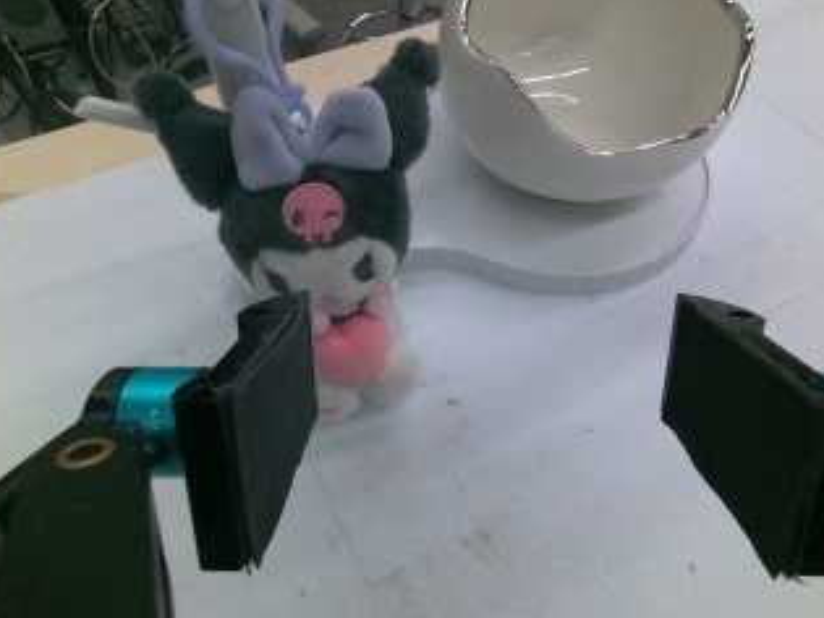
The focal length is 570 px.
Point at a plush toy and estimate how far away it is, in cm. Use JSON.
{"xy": [304, 189], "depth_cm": 17.4}
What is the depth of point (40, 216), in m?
0.29
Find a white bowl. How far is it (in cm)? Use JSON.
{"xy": [592, 74], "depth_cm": 29.4}
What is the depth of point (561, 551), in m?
0.20
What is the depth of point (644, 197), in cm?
28.6
